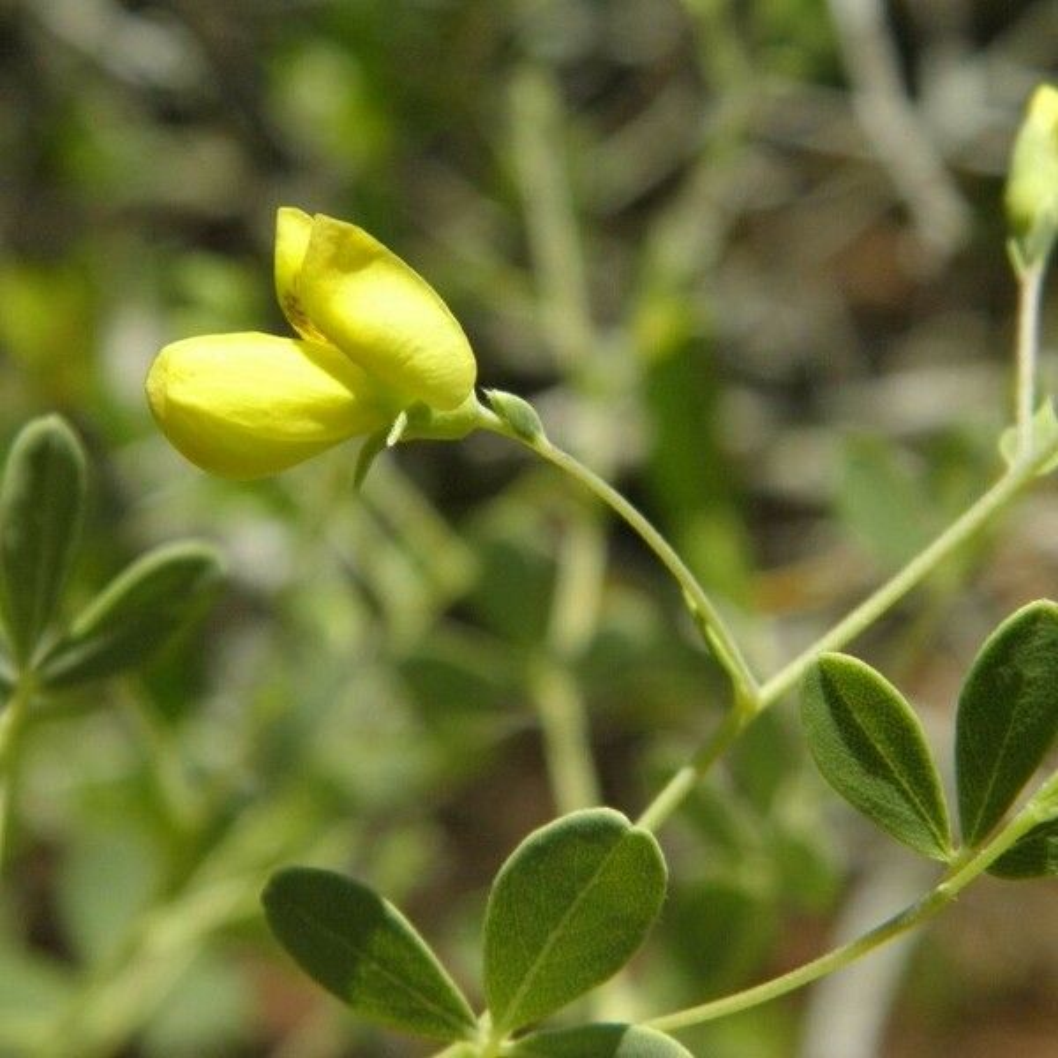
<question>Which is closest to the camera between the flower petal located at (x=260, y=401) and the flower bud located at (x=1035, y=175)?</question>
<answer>the flower petal</answer>
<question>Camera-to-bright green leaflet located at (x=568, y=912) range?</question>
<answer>14.1 cm</answer>
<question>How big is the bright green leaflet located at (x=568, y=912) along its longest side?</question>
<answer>1.2 cm</answer>
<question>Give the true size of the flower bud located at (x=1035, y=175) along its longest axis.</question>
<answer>1.0 cm</answer>
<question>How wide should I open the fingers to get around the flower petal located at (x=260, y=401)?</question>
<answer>0.7 cm</answer>
